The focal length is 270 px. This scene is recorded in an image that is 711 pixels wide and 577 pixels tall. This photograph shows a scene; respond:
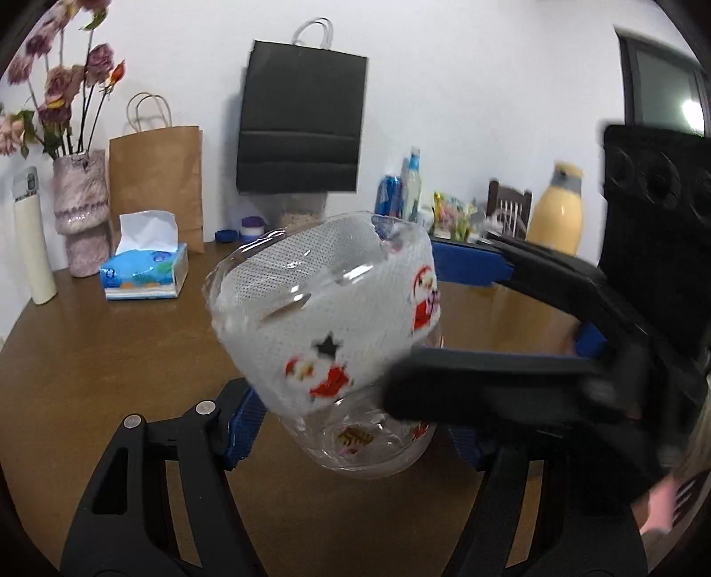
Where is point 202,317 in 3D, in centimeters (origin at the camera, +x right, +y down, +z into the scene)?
(-19.6, 4.6, 31.5)

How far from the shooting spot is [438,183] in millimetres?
888

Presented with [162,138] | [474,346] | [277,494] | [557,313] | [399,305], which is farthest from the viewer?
[557,313]

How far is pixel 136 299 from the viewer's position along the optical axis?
1.033 ft

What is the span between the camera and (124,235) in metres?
0.326

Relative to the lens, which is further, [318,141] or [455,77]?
[455,77]

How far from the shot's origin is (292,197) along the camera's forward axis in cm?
55.1

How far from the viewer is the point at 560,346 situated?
0.345 m

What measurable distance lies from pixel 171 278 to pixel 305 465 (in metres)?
0.302

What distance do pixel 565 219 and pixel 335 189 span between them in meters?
0.521

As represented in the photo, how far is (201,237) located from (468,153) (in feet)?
3.094

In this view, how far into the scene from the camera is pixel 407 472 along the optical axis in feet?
0.563

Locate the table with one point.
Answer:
(110, 355)

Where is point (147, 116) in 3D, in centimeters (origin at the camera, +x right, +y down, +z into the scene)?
(-42.2, -34.1, 36.3)

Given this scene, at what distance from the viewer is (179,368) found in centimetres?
23.1

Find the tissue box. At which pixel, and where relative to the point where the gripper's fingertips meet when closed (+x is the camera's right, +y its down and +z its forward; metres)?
[144, 271], offset (-0.292, -0.049, 0.171)

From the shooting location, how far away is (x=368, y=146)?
698mm

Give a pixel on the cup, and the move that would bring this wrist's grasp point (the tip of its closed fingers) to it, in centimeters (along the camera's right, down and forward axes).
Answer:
(328, 320), offset (-0.5, -2.7, -7.8)

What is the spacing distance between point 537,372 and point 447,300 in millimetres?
426

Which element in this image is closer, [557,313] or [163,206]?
[163,206]
